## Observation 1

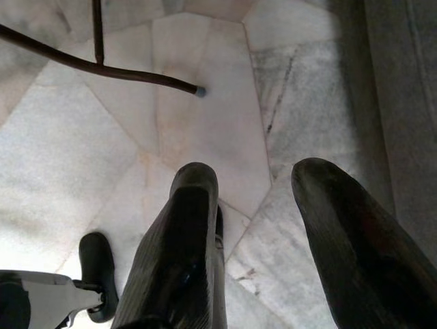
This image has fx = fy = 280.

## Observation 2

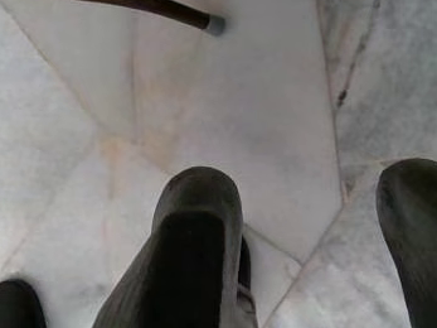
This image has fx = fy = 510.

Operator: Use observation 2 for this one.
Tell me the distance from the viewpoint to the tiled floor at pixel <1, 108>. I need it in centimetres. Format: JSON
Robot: {"value_cm": 66.9}
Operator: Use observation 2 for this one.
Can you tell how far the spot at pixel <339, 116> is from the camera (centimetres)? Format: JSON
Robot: {"value_cm": 64.3}
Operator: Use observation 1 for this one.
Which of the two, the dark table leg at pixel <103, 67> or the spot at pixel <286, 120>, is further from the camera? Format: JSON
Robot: {"value": "spot at pixel <286, 120>"}
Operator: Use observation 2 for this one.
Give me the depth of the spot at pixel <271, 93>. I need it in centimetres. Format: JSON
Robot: {"value_cm": 64.9}
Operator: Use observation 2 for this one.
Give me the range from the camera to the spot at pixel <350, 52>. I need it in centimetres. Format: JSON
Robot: {"value_cm": 64.9}
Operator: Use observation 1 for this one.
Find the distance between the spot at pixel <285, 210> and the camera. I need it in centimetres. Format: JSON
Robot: {"value_cm": 63.9}
